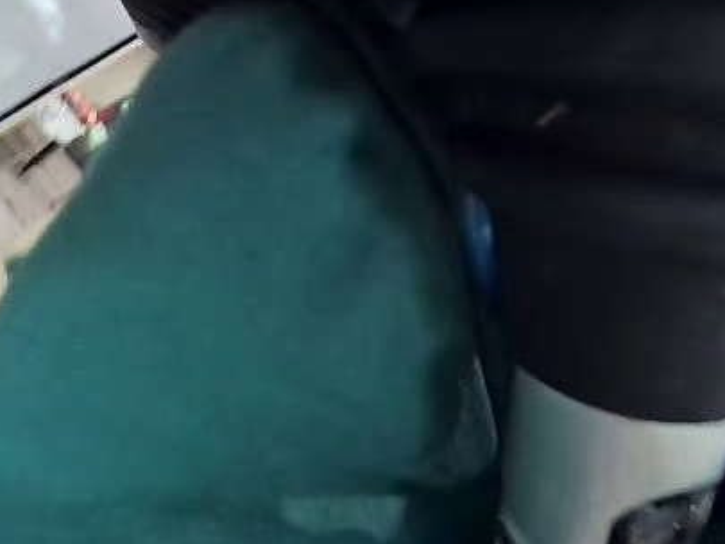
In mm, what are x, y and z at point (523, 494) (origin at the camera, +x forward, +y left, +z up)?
(68, -20, -27)

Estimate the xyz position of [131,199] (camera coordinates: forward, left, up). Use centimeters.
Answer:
(6.8, 3.0, 0.9)

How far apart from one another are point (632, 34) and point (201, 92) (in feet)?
0.158

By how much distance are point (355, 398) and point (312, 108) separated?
0.037 metres

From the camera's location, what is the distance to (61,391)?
0.067 meters

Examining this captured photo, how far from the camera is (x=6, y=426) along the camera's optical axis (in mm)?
66

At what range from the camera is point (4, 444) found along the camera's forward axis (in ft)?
0.218

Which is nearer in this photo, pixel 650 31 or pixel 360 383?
pixel 650 31

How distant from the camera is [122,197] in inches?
2.67

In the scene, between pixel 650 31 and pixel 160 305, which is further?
pixel 160 305

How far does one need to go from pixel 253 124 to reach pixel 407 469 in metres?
0.049

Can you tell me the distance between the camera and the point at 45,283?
68mm

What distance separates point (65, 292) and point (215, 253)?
0.064 feet

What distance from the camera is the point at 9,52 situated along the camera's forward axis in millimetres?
409

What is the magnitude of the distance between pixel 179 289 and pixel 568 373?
0.155 ft

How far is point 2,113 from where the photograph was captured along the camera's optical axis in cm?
42.2

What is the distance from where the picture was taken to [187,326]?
6.8 centimetres

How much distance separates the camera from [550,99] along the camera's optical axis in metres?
0.052

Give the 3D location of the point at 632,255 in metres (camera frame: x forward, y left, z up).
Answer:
(0.052, -0.025, 0.002)
